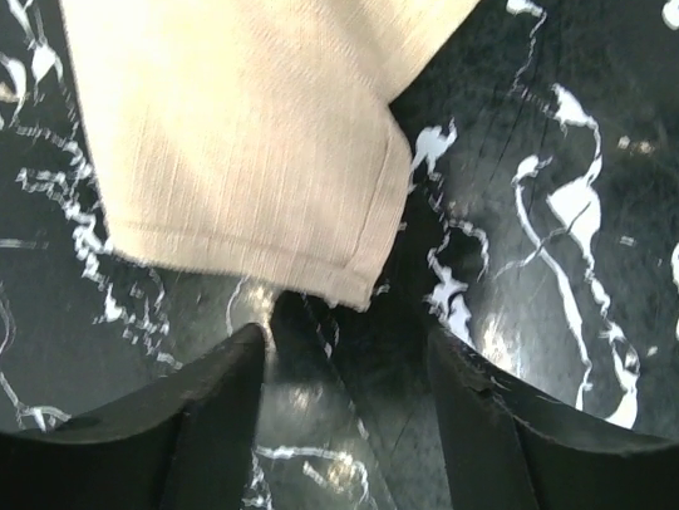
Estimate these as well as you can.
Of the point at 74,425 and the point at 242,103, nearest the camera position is the point at 74,425.
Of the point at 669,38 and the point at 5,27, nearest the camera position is the point at 669,38.
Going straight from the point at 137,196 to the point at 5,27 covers 7.2 centimetres.
